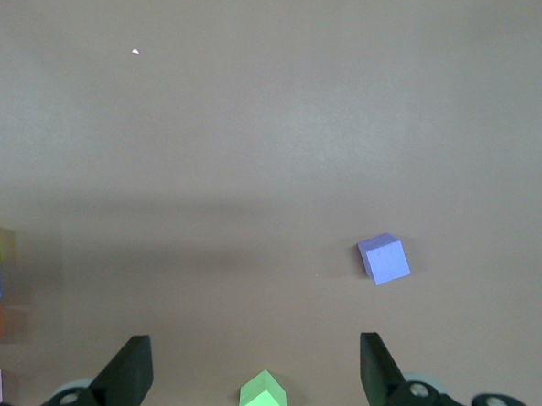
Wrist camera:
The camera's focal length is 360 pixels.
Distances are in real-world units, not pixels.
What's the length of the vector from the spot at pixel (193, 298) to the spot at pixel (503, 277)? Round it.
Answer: approx 56 cm
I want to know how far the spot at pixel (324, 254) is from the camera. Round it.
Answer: Estimated at 62 cm.
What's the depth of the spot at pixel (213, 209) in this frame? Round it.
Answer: It's 61 cm away.
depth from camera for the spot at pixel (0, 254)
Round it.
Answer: It's roughly 62 cm from the lens.
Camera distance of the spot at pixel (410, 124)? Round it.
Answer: It's 59 cm away.
